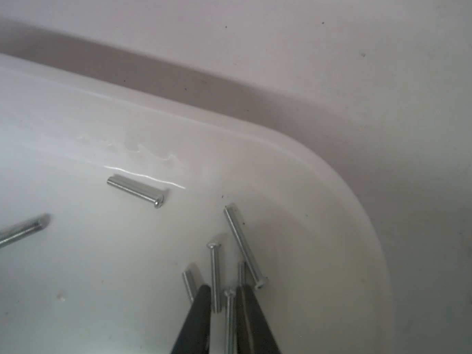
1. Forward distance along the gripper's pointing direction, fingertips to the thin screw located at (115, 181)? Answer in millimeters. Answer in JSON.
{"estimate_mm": 51}
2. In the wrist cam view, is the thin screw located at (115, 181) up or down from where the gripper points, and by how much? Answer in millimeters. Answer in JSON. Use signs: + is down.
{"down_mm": -21}
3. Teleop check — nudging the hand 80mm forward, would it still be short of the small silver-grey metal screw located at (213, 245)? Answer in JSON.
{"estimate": false}
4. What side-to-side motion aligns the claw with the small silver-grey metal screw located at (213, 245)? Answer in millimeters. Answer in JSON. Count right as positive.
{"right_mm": -5}
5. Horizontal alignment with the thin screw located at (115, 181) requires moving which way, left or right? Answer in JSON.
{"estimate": "left"}
